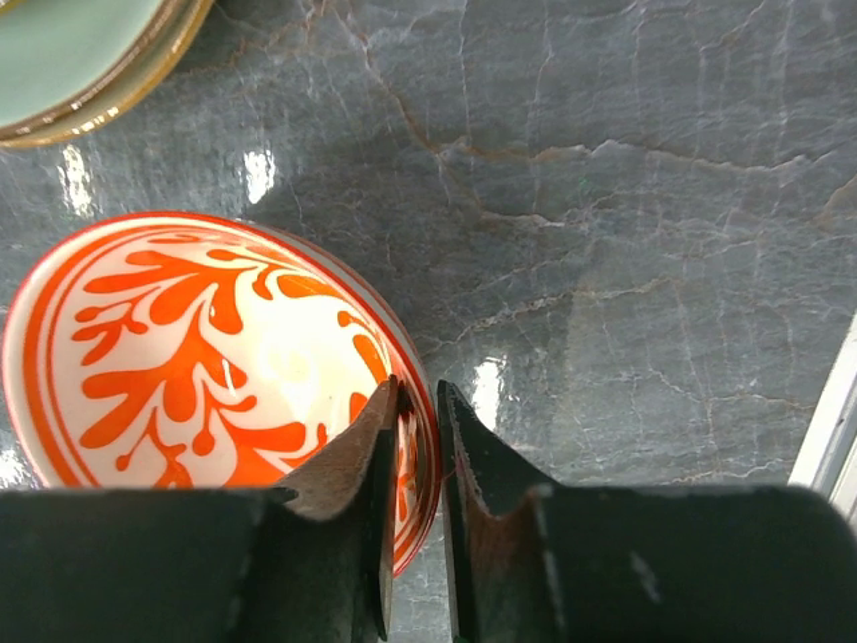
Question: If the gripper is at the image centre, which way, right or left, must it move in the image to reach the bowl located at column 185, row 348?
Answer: Left

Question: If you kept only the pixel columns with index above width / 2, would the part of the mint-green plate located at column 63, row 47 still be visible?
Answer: No

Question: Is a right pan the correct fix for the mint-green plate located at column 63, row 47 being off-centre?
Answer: No

